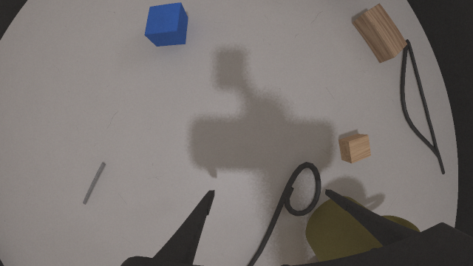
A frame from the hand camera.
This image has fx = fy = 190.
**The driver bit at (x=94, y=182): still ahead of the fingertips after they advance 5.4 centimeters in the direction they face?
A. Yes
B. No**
B

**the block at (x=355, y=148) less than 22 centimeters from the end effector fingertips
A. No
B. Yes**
B

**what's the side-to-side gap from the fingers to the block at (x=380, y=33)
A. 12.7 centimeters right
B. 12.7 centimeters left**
A

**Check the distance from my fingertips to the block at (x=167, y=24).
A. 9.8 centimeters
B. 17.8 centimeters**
B

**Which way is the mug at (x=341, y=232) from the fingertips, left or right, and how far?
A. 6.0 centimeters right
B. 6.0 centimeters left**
A

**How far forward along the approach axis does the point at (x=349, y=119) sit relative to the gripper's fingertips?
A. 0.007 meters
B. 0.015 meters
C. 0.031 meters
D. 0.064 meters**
C

